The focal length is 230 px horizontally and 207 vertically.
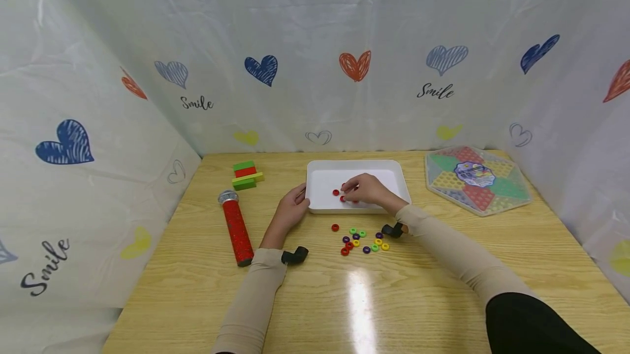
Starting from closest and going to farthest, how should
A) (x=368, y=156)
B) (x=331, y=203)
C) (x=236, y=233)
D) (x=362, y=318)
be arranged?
(x=362, y=318)
(x=236, y=233)
(x=331, y=203)
(x=368, y=156)

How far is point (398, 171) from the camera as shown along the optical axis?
2.105 feet

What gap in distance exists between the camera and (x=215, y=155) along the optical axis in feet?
2.54

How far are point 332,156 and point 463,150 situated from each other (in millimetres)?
426

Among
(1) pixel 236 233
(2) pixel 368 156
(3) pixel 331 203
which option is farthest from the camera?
(2) pixel 368 156

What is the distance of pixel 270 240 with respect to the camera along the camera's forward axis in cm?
49.3

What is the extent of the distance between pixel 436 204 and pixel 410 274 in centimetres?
22.7

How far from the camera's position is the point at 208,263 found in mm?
528

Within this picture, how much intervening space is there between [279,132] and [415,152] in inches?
18.05

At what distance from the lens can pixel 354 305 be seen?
0.46 meters

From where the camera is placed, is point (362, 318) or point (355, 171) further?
point (355, 171)

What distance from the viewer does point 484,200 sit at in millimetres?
607

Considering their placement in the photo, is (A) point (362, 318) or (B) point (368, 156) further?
(B) point (368, 156)

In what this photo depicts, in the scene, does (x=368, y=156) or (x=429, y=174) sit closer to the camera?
(x=429, y=174)

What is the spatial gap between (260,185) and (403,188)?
1.330ft

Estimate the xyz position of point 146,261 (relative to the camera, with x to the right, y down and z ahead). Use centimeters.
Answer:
(-38.9, 21.2, 51.9)

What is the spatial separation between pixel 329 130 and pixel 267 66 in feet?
0.85

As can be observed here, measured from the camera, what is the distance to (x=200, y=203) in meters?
0.65

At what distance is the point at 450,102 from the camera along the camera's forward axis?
59.9 centimetres

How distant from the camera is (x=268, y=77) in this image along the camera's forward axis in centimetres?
53.5

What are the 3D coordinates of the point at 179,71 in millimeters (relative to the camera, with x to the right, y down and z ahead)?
(-308, -264, 512)

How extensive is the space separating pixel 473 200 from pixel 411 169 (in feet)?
0.60

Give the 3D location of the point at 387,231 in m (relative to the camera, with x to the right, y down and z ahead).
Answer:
(0.161, 0.137, 0.523)
